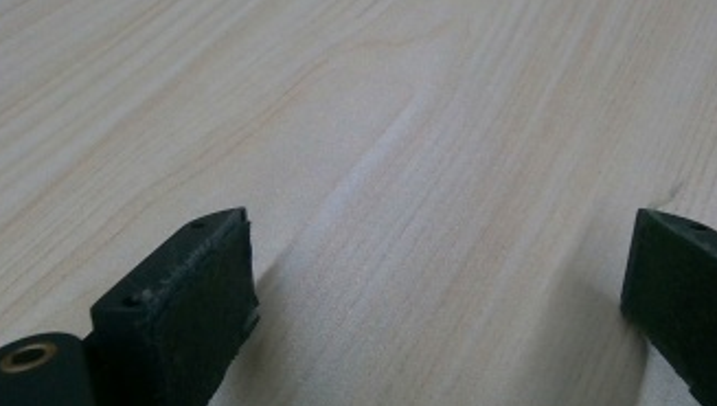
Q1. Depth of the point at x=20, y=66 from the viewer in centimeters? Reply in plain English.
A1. The camera is 14.5 centimetres from the point at x=20, y=66.

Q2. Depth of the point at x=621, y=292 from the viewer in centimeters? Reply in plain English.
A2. The camera is 9.8 centimetres from the point at x=621, y=292.

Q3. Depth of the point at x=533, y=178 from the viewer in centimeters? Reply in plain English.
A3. The camera is 11.5 centimetres from the point at x=533, y=178.

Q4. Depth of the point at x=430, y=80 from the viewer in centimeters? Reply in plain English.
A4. The camera is 13.2 centimetres from the point at x=430, y=80.

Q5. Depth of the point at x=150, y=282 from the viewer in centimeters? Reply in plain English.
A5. The camera is 6.6 centimetres from the point at x=150, y=282.

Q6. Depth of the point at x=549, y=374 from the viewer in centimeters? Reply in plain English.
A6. The camera is 9.3 centimetres from the point at x=549, y=374.

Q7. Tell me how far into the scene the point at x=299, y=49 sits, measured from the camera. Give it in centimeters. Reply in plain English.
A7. It's about 14.1 centimetres away.

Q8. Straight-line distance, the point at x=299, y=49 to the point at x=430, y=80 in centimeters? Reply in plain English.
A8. Best guess: 4.0 centimetres.

